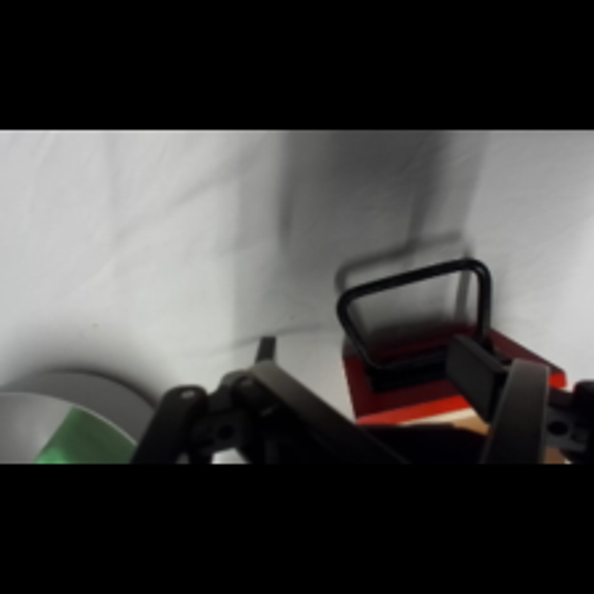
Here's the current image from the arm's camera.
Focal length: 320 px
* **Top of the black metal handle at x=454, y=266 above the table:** 2.9 cm
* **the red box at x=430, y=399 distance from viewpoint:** 20.1 cm
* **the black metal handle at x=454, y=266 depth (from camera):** 21.6 cm
